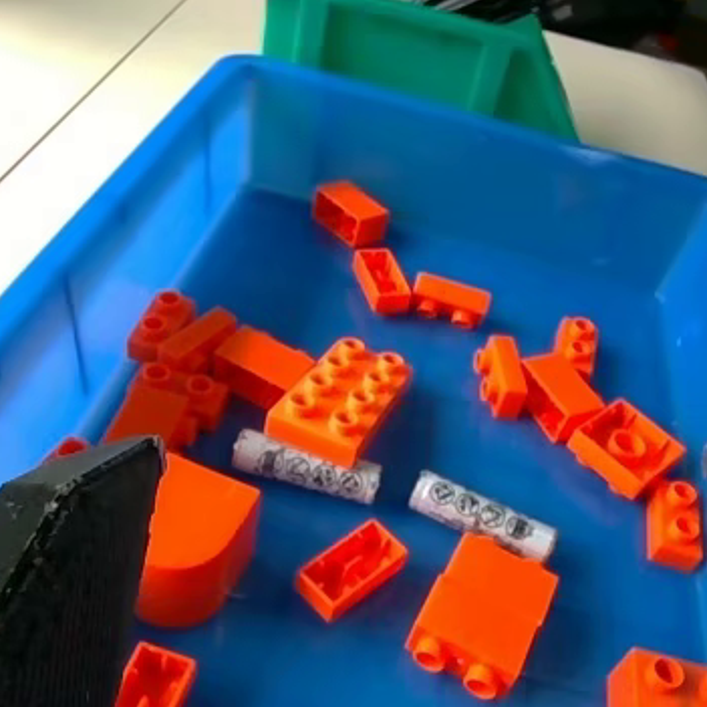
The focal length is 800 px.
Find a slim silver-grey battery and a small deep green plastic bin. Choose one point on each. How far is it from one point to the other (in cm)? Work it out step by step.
Slim silver-grey battery: pixel (448, 502), depth ≈ 23.5 cm
Small deep green plastic bin: pixel (442, 57), depth ≈ 33.9 cm
Gap across the image ≈ 17.9 cm
Depth gap = 33.9 - 23.5 = 10.4 cm
Distance = √(gap across the image² + depth gap²) = √(17.9² + 10.4²) = 20.7 cm
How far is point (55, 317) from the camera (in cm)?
21.2
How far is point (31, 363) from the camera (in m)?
0.204
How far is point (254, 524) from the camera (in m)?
0.209
